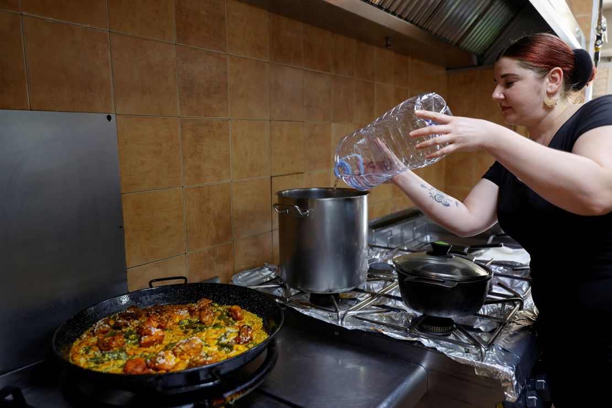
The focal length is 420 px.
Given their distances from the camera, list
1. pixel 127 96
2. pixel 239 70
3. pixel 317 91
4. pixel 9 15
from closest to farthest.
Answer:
pixel 9 15 < pixel 127 96 < pixel 239 70 < pixel 317 91

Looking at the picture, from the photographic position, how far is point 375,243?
212 centimetres

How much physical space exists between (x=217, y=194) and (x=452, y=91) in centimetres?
214

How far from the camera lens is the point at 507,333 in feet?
3.60

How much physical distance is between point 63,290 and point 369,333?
2.57 ft

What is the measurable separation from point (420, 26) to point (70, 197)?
5.54 ft

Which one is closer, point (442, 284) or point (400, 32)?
point (442, 284)

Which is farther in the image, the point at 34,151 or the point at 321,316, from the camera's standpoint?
the point at 321,316

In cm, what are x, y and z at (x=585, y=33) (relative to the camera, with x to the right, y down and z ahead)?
(152, -93, 229)

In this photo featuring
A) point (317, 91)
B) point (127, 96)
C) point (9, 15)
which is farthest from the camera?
point (317, 91)

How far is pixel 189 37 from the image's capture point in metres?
1.31

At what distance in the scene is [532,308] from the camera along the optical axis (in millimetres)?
1257

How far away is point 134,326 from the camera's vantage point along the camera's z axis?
0.98 metres

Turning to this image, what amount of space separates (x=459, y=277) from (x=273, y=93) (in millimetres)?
986

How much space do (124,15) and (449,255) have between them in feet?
3.66

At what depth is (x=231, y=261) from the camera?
1529 millimetres

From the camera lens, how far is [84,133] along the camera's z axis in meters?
1.07

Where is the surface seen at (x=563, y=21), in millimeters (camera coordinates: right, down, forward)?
(975, -691, 1591)

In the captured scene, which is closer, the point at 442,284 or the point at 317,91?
the point at 442,284

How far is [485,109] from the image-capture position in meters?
2.82

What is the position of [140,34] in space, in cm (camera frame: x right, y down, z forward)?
(-47, -48, 118)

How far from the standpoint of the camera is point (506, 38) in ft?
8.10

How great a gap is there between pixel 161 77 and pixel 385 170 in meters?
0.73
